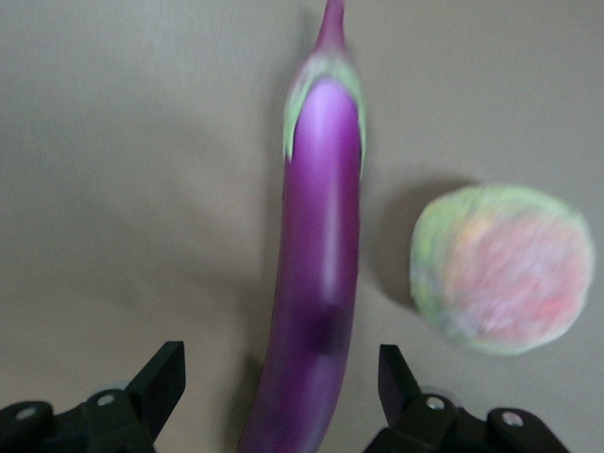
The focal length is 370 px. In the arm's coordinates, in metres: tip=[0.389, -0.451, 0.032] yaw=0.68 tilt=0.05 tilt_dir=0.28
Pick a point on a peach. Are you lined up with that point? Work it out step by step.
Peach: at (500, 270)
Where the gripper would land: (282, 368)
Gap right in the image ~ 0.084 m
Gap up in the image ~ 0.049 m
Image right, in the arm's axes = (cos(yaw), sin(yaw)) = (cos(0.68), sin(0.68)) = (0.778, 0.629)
Image up, in the arm's axes = (-sin(yaw), cos(yaw)) = (-0.629, 0.778)
Move = gap right * image right + gap up * image up = 0.084 * (0.778, 0.629) + 0.049 * (-0.629, 0.778) = (0.035, 0.091) m
Target = tip + move = (0.389, -0.451) + (0.035, 0.091) = (0.424, -0.360) m
Distance to move = sqrt(0.035**2 + 0.091**2) = 0.097 m
Lined up (within 0.02 m)? 0.097 >= 0.02, so no
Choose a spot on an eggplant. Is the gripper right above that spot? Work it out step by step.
Eggplant: at (318, 254)
Where the gripper would land: (282, 368)
Gap right in the image ~ 0.016 m
Gap up in the image ~ 0.054 m
Image right, in the arm's axes = (cos(yaw), sin(yaw)) = (cos(0.68), sin(0.68)) = (0.778, 0.629)
Image up, in the arm's axes = (-sin(yaw), cos(yaw)) = (-0.629, 0.778)
Move = gap right * image right + gap up * image up = 0.016 * (0.778, 0.629) + 0.054 * (-0.629, 0.778) = (-0.022, 0.052) m
Target = tip + move = (0.389, -0.451) + (-0.022, 0.052) = (0.367, -0.399) m
Distance to move = sqrt((-0.022)**2 + 0.052**2) = 0.056 m
Lined up (within 0.02 m)? 0.056 >= 0.02, so no
